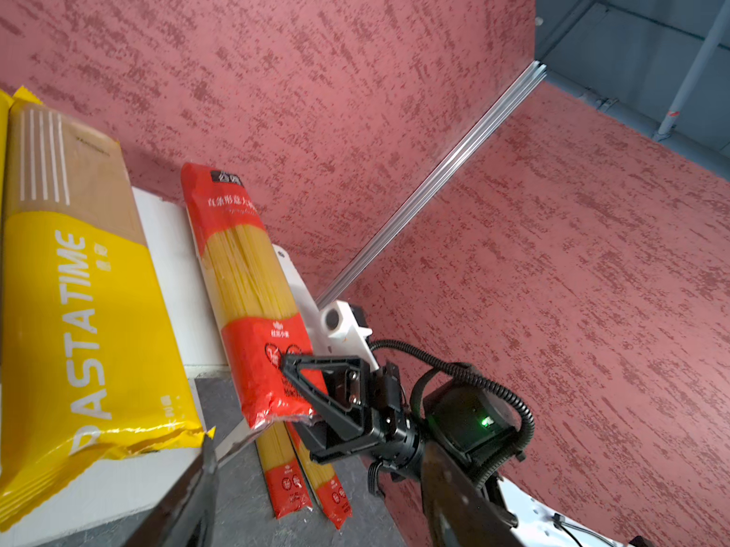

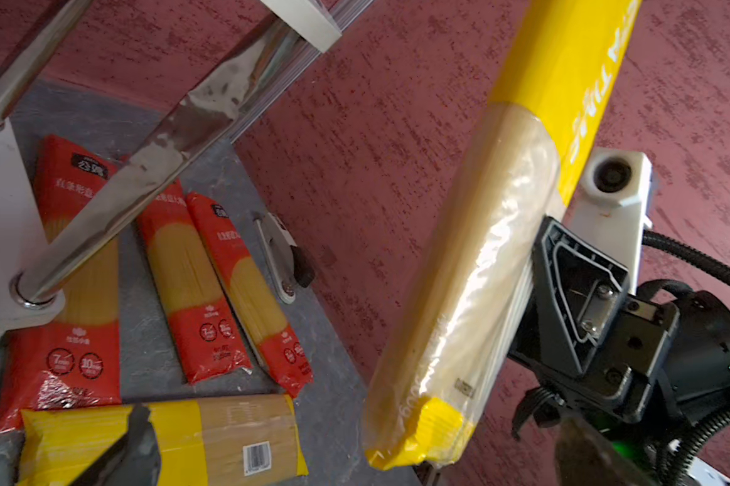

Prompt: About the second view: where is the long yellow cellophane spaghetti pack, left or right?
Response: right

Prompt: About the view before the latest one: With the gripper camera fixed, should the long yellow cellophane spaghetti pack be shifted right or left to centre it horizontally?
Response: right

